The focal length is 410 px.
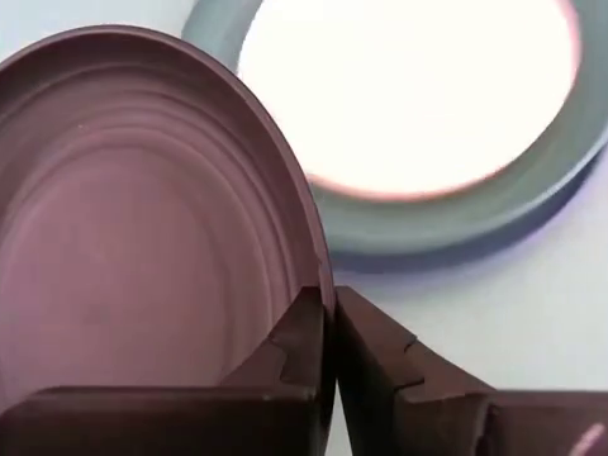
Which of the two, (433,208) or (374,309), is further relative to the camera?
(433,208)

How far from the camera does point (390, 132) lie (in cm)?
21.5

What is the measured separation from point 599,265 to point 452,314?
0.078 m

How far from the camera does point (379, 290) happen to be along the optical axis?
0.721ft

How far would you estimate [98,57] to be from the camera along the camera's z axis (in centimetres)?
13.0

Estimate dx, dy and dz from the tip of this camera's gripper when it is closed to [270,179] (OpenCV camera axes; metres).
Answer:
(-0.015, -0.034, 0.008)

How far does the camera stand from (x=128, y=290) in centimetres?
12.9

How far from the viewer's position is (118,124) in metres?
0.136

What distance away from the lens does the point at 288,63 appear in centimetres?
24.4

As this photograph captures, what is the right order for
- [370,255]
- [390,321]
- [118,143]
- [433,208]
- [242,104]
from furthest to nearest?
1. [370,255]
2. [433,208]
3. [118,143]
4. [242,104]
5. [390,321]

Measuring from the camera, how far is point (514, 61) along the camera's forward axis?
21.3 cm

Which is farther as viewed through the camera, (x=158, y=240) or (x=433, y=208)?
(x=433, y=208)

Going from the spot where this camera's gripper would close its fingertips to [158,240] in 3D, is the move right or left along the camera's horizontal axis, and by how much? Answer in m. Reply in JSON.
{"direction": "left", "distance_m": 0.052}

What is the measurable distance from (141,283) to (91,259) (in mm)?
21

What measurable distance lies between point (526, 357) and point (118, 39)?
220 millimetres

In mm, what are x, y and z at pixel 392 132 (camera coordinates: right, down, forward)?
(45, -50, 215)

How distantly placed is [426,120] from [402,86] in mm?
25

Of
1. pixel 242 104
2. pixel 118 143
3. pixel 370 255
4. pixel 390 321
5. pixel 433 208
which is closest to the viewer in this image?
pixel 390 321

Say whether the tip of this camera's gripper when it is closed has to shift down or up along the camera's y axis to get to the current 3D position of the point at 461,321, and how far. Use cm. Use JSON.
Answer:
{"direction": "down", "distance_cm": 2.7}

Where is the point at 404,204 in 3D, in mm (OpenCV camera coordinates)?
(47, -11, 195)

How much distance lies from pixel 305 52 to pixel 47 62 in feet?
0.491

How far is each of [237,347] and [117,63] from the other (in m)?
0.097

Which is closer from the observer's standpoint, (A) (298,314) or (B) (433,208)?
(A) (298,314)

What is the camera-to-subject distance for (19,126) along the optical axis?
142 millimetres

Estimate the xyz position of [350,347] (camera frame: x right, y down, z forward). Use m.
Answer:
(0.009, 0.024, 0.082)

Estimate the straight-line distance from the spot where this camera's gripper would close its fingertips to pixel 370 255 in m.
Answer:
0.121

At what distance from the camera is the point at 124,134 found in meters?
0.136
